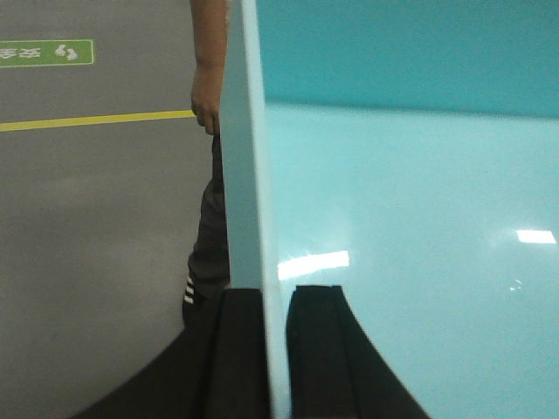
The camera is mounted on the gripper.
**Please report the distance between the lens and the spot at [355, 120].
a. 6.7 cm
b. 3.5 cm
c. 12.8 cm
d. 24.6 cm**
d. 24.6 cm

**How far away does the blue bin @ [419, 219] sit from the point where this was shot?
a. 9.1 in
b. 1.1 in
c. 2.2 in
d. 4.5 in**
a. 9.1 in

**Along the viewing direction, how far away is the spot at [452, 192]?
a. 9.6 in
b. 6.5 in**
a. 9.6 in

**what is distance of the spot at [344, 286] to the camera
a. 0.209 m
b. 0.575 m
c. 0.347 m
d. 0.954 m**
a. 0.209 m

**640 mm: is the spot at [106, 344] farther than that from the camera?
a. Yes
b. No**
a. Yes

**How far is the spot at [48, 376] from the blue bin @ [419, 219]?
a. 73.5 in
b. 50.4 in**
b. 50.4 in

